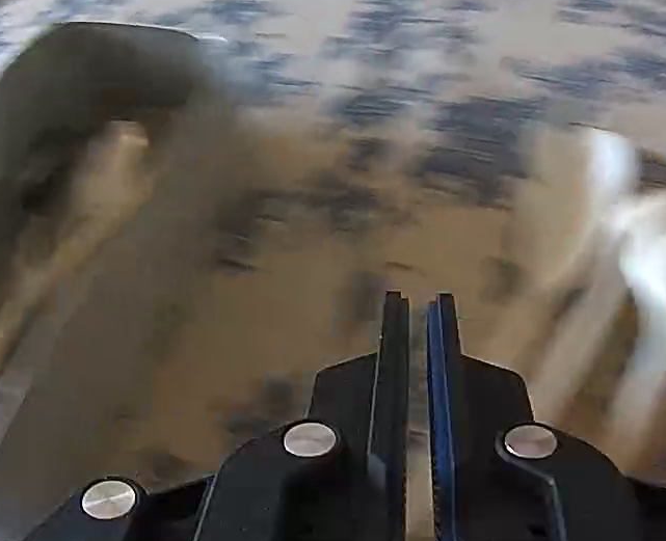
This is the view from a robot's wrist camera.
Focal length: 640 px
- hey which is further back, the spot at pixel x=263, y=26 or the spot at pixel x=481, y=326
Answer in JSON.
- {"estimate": "spot at pixel x=263, y=26"}
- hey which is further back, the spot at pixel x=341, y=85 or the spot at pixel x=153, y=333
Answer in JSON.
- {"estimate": "spot at pixel x=341, y=85"}
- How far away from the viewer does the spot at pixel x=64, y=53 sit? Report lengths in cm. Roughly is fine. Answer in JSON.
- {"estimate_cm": 28}
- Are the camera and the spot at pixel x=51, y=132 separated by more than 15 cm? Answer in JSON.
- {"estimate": true}
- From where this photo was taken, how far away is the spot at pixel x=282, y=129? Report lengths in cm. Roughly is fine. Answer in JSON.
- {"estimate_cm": 28}
